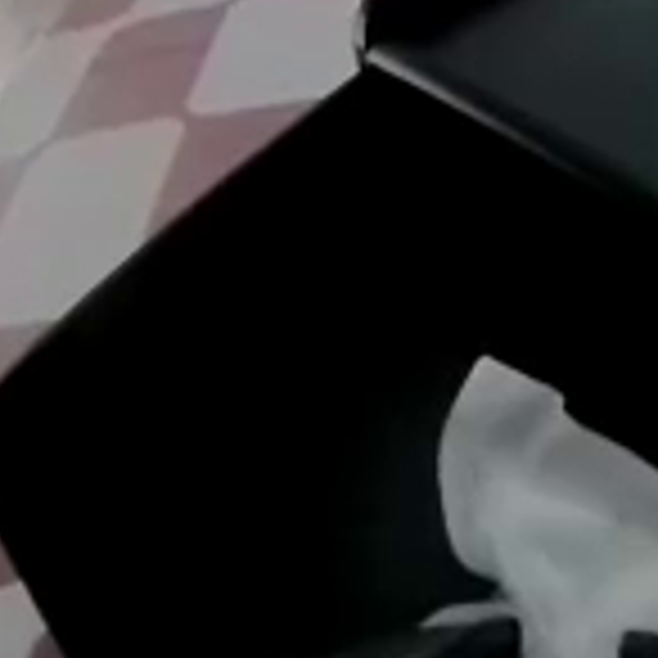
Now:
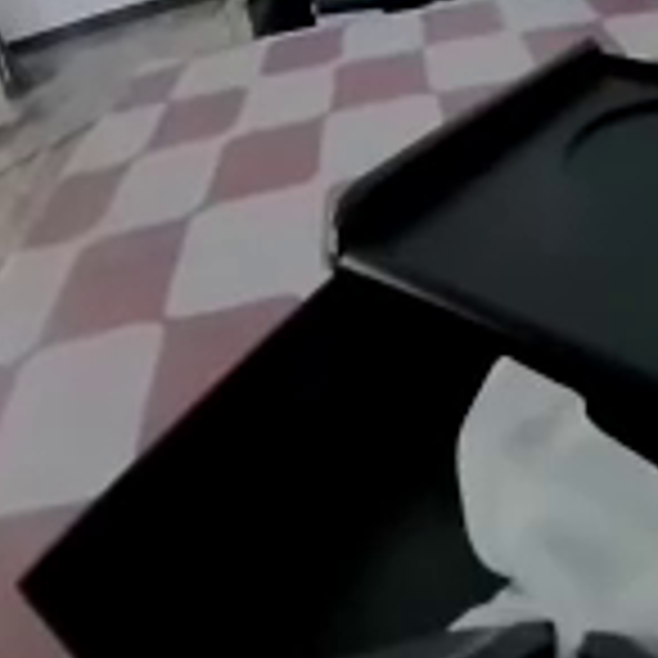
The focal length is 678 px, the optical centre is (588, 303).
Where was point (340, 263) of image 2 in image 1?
[367, 58]
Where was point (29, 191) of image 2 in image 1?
out of view
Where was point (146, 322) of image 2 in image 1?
[167, 117]
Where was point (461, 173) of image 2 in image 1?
out of view
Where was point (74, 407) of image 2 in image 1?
[78, 210]
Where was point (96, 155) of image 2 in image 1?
out of view
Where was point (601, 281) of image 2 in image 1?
out of view
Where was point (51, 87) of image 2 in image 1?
out of view
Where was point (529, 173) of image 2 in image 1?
out of view
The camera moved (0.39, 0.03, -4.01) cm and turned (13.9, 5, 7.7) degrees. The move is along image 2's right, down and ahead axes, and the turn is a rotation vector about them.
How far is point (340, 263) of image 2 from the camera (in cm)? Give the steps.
In image 1: (367, 58)
Lens distortion: too large to triangulate
Estimated depth ~ 18.1 cm
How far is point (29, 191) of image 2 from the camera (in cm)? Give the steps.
In image 1: out of view, so can't triangulate
Estimated depth ~ 197.0 cm
